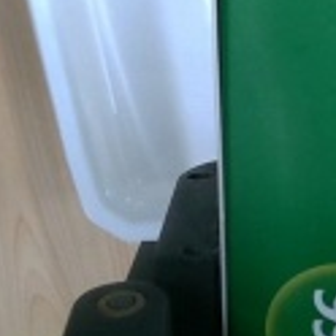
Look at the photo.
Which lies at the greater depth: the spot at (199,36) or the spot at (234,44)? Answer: Probably the spot at (199,36).
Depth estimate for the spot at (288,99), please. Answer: I'd say 63 millimetres.
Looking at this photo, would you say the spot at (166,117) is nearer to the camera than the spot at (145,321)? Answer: No.
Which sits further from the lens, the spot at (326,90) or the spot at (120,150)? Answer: The spot at (120,150) lies farther out.
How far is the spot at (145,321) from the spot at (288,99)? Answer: It's about 31 millimetres.
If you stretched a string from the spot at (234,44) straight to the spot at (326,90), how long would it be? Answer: Approximately 11 millimetres.
